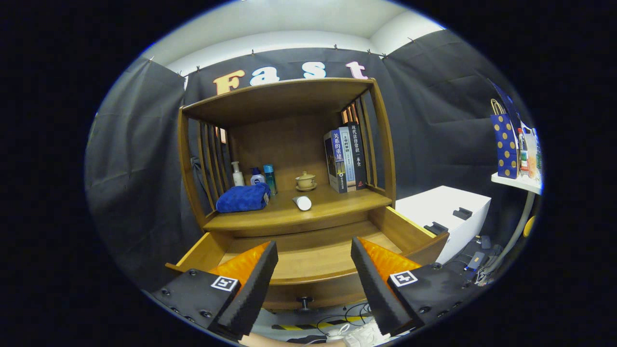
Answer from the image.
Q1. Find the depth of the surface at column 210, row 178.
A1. roughly 46.2 cm

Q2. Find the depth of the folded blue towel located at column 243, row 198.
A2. roughly 45.8 cm

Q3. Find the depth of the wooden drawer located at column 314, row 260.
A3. roughly 34.3 cm

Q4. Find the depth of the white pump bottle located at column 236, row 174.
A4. roughly 62.0 cm

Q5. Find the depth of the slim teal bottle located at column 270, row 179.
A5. roughly 63.6 cm

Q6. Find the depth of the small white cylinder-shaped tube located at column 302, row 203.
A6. roughly 42.3 cm

